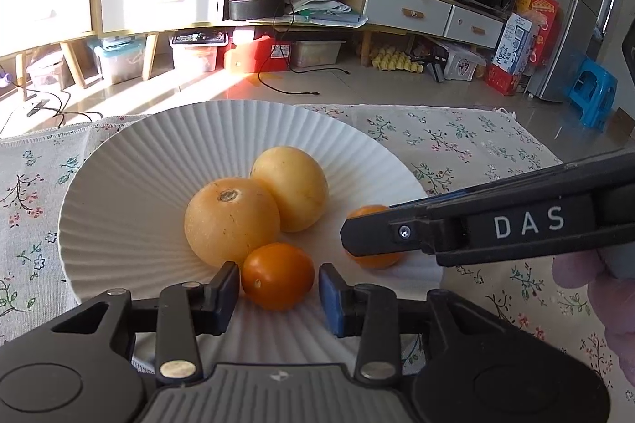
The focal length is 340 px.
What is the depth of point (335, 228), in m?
0.208
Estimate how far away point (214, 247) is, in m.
0.161
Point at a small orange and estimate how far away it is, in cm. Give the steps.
Pixel: (277, 276)
Endpoints: (254, 303), (298, 247)
Apparent span = √((298 − 254)² + (303 − 247)²) = 71 px
True span ≈ 3.3 cm
Depth = focal length × true span / apparent span = 340 × 3.3 / 71 = 15.8 cm
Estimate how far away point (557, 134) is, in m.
1.358
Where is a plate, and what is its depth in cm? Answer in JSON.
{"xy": [117, 210], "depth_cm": 17.4}
